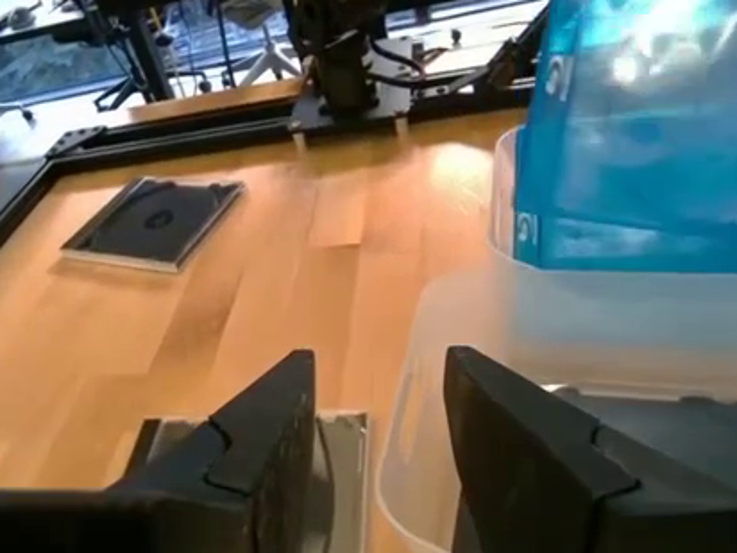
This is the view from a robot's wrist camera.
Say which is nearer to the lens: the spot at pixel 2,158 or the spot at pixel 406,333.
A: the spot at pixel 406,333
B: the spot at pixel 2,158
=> A
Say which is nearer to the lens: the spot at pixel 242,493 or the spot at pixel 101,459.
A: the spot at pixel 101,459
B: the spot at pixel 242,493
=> B
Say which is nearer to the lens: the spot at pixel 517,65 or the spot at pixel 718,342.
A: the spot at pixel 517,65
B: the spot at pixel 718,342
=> B
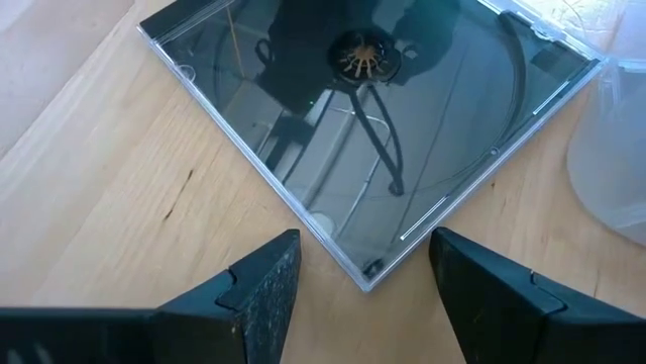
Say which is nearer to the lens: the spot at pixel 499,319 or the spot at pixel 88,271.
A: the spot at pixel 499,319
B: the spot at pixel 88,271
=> A
